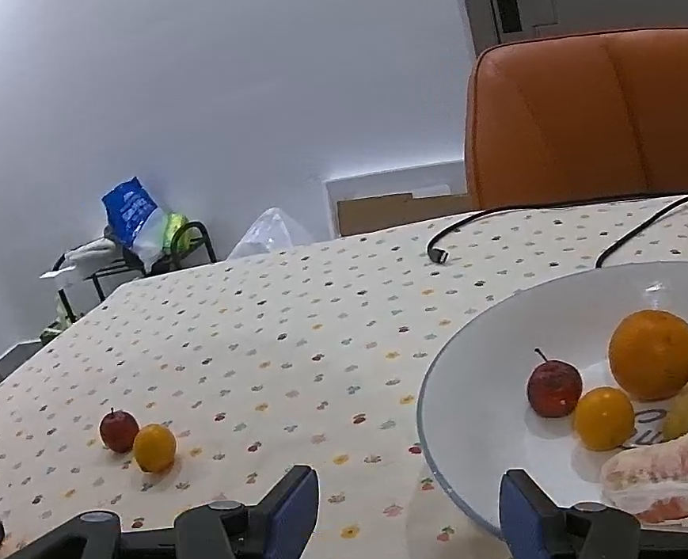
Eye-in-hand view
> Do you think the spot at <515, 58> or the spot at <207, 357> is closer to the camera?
the spot at <207, 357>
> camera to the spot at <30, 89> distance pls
80.0 inches
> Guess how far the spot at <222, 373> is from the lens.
15.2 inches
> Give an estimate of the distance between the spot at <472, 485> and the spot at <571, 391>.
3.0 inches
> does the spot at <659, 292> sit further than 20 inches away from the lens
no
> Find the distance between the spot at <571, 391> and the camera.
9.3 inches
